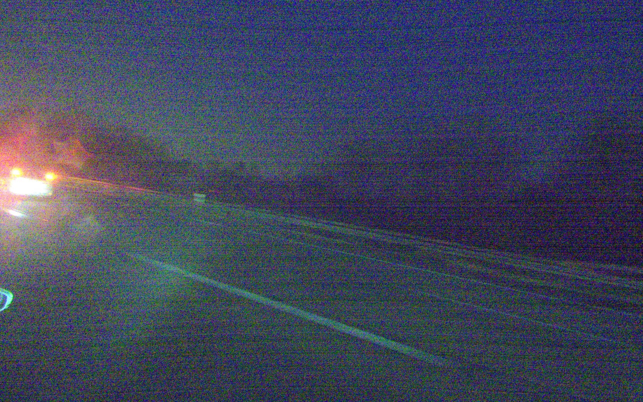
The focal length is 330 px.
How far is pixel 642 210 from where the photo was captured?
58.9 feet

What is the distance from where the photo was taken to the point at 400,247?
1644 centimetres

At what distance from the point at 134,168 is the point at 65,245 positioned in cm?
3522

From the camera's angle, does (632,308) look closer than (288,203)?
Yes

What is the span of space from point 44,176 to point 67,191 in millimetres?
1013

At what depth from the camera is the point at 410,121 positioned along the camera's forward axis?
145 centimetres

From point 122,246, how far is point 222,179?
3405 centimetres

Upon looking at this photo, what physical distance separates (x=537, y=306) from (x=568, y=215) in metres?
14.4

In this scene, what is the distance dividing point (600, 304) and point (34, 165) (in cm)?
2109

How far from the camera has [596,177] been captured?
64.2 feet

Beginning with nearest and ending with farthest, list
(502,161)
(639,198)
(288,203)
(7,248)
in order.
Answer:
(7,248), (639,198), (502,161), (288,203)

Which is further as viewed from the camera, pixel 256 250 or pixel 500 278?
pixel 500 278

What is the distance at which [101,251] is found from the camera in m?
6.72

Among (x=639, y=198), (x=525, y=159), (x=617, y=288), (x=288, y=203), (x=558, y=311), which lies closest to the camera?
(x=558, y=311)

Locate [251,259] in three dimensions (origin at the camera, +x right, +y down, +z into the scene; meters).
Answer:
(-1.82, 1.20, 8.39)

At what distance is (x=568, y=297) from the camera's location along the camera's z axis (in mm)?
9921

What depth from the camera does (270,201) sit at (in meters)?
41.7

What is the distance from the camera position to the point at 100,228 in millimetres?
9503

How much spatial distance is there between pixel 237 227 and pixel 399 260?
7.96 m

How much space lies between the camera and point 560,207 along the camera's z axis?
1994cm

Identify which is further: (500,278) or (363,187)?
(363,187)

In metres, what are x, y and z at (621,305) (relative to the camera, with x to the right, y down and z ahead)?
(9.00, 2.78, 9.97)

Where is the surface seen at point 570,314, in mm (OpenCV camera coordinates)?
(5680, 2306, 7597)
